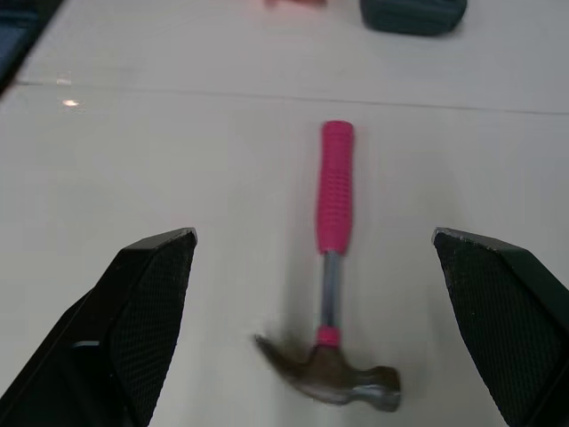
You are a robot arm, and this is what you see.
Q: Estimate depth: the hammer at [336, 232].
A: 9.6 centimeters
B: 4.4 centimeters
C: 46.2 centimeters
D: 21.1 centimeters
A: D
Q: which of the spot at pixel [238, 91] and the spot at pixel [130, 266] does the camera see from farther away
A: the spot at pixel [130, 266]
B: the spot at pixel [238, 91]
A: B
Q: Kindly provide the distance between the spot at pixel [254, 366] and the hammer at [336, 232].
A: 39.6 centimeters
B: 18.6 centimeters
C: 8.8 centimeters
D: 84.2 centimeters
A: C
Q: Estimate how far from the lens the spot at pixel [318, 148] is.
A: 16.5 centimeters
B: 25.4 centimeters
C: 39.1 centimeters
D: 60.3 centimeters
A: B
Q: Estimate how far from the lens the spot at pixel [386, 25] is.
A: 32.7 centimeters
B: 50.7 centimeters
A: A
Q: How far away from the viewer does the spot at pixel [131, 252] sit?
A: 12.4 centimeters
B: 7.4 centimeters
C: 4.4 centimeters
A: B
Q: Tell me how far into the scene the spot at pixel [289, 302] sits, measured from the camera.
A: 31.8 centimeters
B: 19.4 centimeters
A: B
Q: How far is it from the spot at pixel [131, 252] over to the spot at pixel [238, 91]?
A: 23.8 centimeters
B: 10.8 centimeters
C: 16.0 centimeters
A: A
